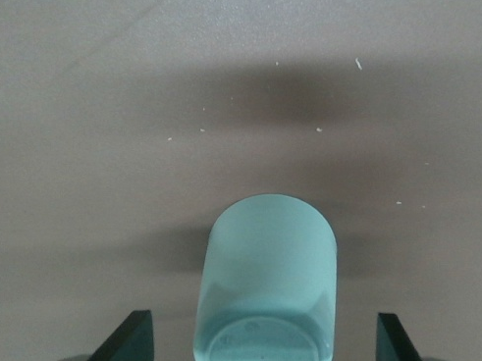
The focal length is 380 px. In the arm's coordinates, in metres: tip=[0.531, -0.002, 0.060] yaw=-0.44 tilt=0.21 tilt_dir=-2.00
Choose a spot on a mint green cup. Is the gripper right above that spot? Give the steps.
Mint green cup: pixel (264, 302)
Going straight down, the gripper lands at: (268, 322)
Gap right in the image ≈ 0.000 m
Gap up in the image ≈ 0.021 m
Image right, in the arm's axes = (cos(yaw), sin(yaw)) = (cos(-0.44), sin(-0.44)) = (0.905, -0.426)
Image up, in the arm's axes = (-sin(yaw), cos(yaw)) = (0.426, 0.905)
Move = gap right * image right + gap up * image up = 0.000 * (0.905, -0.426) + 0.021 * (0.426, 0.905) = (0.009, 0.019) m
New position = tip + move = (0.531, -0.002) + (0.009, 0.019) = (0.540, 0.017) m
Length of the move = sqrt(0.009^2 + 0.019^2) = 0.021 m
Lined up (within 0.02 m)? 0.021 >= 0.02, so no
